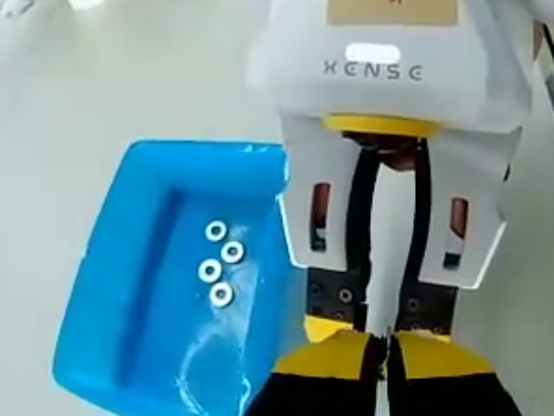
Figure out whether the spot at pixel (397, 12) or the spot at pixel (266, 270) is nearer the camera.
The spot at pixel (397, 12).
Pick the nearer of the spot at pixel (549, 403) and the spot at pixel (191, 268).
The spot at pixel (549, 403).
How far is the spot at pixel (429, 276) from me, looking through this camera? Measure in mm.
137mm.
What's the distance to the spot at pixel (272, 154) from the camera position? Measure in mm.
231mm.
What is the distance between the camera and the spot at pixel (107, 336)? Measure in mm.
230mm.
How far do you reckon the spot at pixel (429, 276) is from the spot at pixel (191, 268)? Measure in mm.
168mm.
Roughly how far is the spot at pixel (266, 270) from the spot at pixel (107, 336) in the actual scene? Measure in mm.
120mm.
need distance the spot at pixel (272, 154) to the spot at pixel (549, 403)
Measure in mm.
220mm.
